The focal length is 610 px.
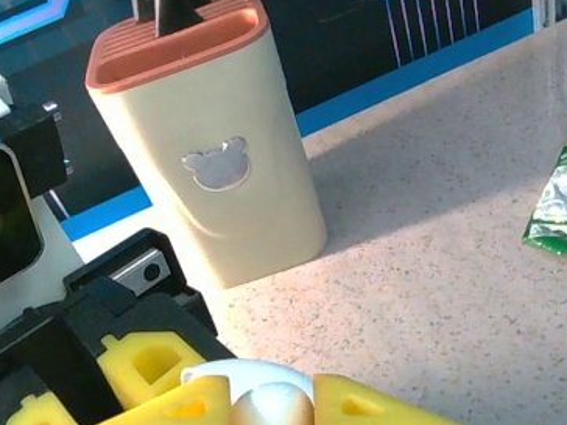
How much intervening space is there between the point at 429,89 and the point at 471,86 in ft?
0.144

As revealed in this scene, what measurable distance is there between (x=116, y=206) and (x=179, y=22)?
30.5 centimetres

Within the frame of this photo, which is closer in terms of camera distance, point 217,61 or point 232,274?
point 217,61

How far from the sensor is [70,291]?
185 millimetres

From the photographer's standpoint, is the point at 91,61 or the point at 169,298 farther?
the point at 91,61

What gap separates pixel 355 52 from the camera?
2.300 feet

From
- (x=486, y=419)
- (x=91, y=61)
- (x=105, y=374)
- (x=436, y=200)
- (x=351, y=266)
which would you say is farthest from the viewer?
(x=436, y=200)

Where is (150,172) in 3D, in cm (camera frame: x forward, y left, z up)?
(43.3, 9.5, 2.9)

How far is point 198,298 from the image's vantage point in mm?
200

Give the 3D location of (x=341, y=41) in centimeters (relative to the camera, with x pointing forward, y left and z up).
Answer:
(68.8, -6.6, 19.5)

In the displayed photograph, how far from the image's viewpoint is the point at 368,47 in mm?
702

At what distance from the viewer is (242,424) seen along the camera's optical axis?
0.297ft

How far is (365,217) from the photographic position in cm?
53.2

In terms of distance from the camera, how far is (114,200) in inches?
27.22

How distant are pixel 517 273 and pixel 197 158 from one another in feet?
0.795

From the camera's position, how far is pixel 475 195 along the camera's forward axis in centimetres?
51.4

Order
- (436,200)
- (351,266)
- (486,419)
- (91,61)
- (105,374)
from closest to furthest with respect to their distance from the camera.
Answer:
(105,374) → (486,419) → (91,61) → (351,266) → (436,200)

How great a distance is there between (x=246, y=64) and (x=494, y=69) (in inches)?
14.39

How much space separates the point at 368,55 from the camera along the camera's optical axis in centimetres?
70.7

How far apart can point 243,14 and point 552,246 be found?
0.275 meters

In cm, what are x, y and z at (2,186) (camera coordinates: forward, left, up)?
(13.6, 6.4, 0.6)

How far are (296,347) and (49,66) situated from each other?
1.227ft

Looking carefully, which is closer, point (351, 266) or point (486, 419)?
point (486, 419)
